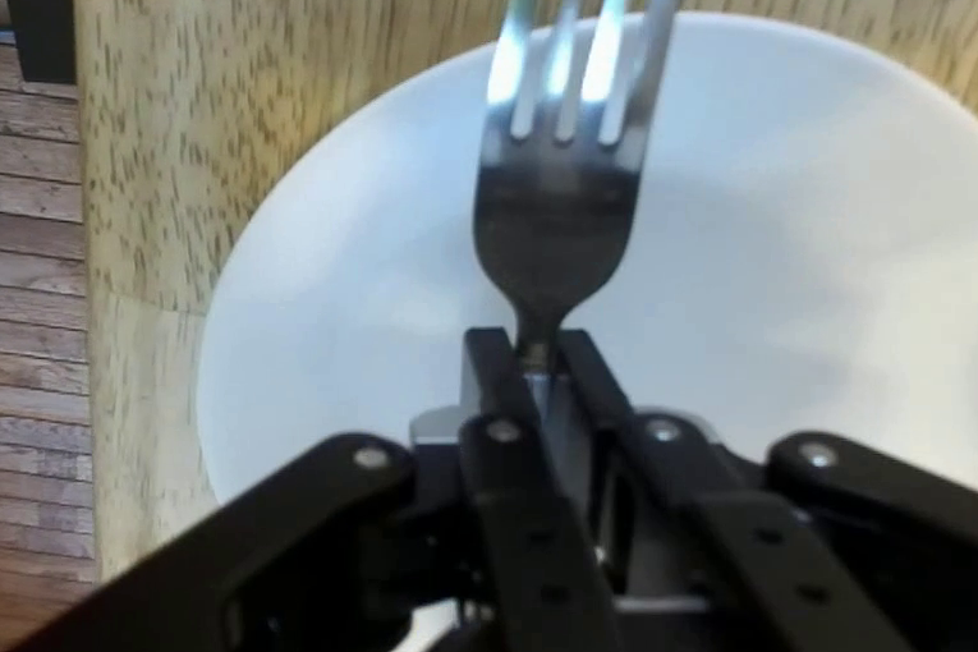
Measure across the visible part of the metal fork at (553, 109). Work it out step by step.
True span ≈ 2.9 cm
Endpoints: (488, 95), (648, 131)
Span in the image = √((648 − 488)² + (131 − 95)²) = 164 px
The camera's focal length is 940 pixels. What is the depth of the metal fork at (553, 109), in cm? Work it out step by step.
Depth = focal length × true span / span in the image = 940 × 2.9 / 164 = 16.6 cm
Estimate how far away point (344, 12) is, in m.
0.172
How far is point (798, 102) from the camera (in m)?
0.167
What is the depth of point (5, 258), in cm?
133.3
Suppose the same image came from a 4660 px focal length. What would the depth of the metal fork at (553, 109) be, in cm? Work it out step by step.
Depth = focal length × true span / span in the image = 4660 × 2.9 / 164 = 82.4 cm
